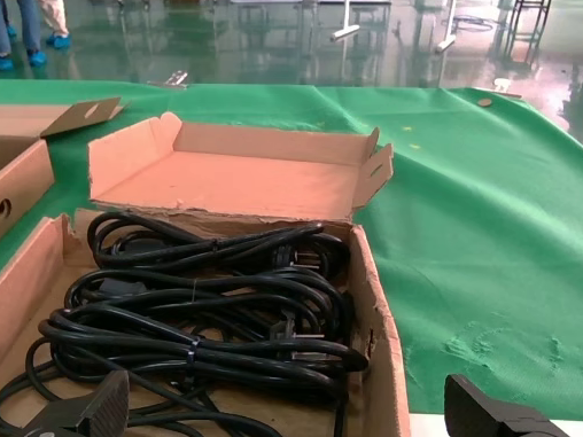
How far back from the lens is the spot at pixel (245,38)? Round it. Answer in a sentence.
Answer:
In camera coordinates, the spot at pixel (245,38) has a depth of 12 feet.
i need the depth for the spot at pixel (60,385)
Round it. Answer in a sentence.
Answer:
Seen from the camera, the spot at pixel (60,385) lies at a depth of 1 foot.
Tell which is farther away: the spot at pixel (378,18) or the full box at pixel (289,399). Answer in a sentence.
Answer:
Depth comparison of the spot at pixel (378,18) and the full box at pixel (289,399): the farther is the spot at pixel (378,18).
